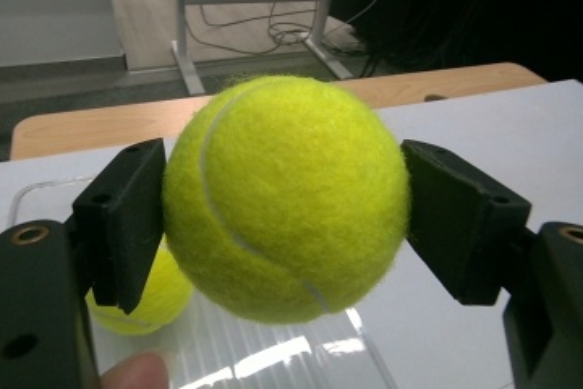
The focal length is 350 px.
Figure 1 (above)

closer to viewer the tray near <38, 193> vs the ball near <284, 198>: the ball
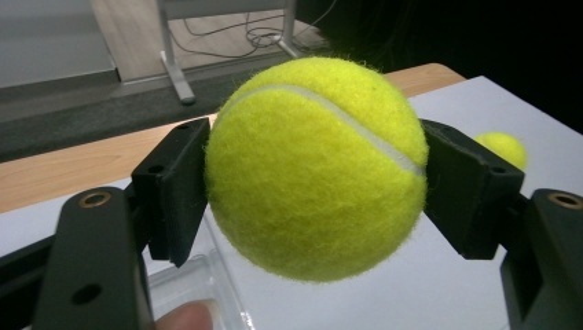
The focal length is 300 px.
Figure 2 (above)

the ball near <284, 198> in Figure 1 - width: 68 mm
